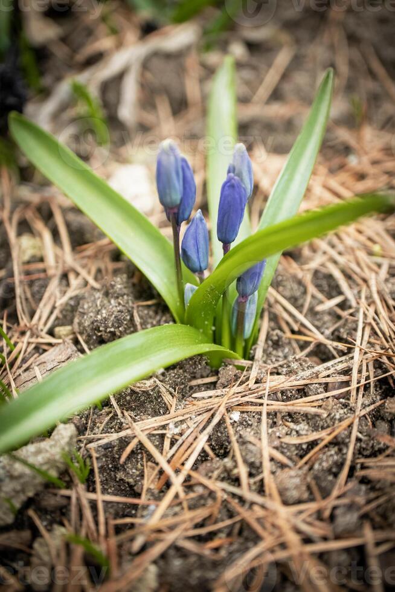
So how far away from us is the clump of soil seen at [116, 312] in this picture? Give it in cm.
19.7 centimeters
How far away does the small stone seen at [134, 186] sit from the point where this was shot? Give it in cm.
24.8 centimeters
What's the camera's distance to the long green leaf seen at [218, 174]? Give it in cm.
21.2 centimeters
